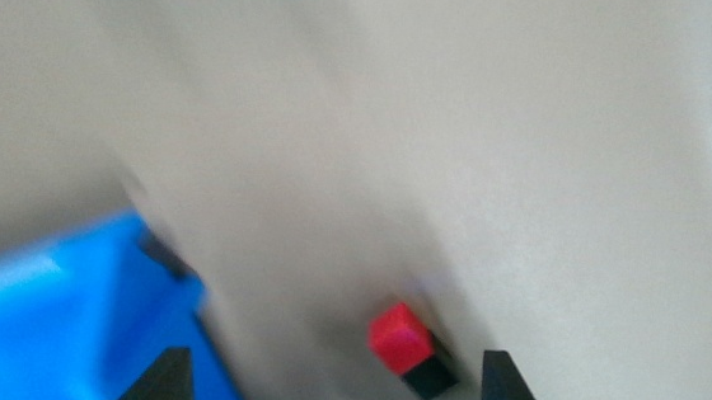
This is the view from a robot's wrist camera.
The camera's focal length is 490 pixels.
red cube position in the image ... (398,339)
